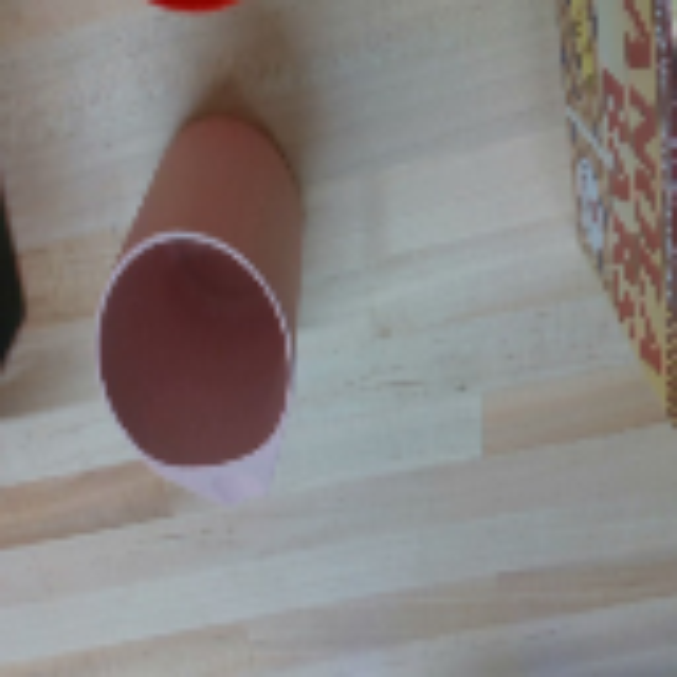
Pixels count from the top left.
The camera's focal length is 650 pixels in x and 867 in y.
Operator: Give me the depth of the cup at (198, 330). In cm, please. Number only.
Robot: 30.7
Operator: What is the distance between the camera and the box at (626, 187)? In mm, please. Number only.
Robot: 249
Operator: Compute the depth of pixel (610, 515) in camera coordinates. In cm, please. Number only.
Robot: 38.6
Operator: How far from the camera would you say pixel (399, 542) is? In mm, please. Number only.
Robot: 394
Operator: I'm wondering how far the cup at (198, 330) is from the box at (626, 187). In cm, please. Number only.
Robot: 18.8
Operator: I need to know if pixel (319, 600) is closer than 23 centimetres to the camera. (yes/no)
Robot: No.
